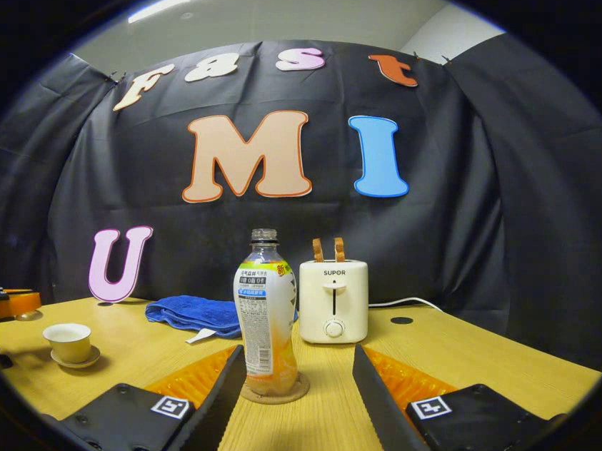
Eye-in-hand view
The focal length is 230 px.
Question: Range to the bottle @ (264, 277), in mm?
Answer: approximately 200 mm

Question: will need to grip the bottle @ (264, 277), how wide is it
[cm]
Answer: approximately 5.5 cm

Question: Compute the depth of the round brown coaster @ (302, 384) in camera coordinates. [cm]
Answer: approximately 24.3 cm

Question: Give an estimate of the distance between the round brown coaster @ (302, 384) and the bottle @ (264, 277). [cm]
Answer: approximately 17.2 cm

